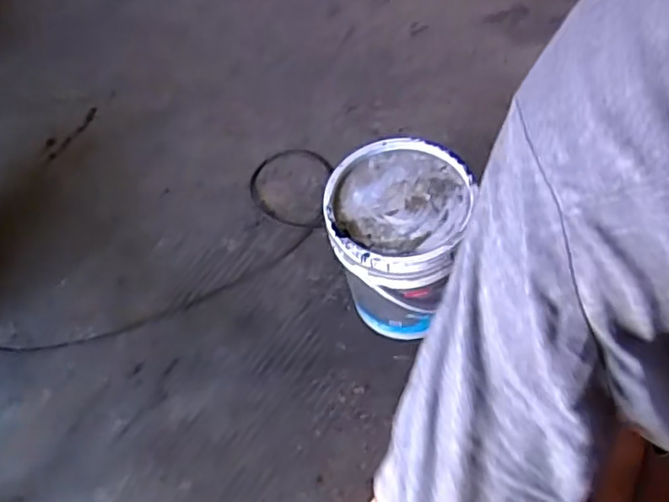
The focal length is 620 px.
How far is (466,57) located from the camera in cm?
193.7

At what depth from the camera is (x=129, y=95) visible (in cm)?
209.1

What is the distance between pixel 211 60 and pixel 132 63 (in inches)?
9.95

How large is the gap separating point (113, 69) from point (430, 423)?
2.14 meters

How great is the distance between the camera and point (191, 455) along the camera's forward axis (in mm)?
1404

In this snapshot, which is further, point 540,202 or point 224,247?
point 224,247

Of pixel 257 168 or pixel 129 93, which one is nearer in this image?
pixel 257 168

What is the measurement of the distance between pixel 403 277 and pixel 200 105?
112.2 cm

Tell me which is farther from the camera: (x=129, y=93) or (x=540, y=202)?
(x=129, y=93)

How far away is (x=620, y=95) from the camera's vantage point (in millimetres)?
169

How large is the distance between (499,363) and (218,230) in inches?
61.93

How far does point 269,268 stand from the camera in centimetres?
164.9

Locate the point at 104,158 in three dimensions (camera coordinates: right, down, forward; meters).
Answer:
(-0.690, -0.277, 1.966)

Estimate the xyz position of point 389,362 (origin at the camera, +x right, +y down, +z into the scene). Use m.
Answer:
(0.134, 0.268, 1.476)

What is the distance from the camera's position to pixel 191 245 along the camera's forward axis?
68.85 inches

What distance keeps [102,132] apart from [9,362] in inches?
31.08

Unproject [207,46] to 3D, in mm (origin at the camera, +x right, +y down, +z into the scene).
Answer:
(-419, -685, 2180)

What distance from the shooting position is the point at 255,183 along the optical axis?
182.5 cm

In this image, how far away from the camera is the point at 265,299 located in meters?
1.60

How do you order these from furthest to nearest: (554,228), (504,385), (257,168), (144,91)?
(144,91) > (257,168) > (504,385) > (554,228)

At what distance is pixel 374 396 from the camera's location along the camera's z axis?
140.9 cm

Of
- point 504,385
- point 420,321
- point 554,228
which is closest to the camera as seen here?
point 554,228

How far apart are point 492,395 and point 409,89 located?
1807 millimetres
